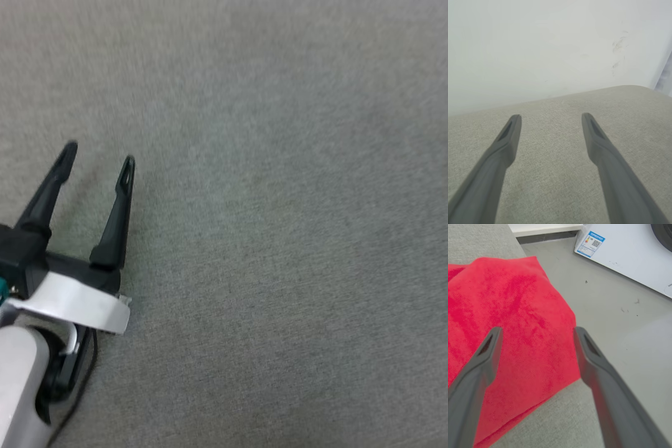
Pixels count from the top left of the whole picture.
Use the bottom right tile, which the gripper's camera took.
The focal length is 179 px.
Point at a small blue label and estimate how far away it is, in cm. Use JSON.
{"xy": [591, 244], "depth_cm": 85.1}
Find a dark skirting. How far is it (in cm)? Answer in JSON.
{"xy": [546, 236], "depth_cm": 84.0}
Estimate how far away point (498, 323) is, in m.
0.158
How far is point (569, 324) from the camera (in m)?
0.177
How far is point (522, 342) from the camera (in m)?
0.161
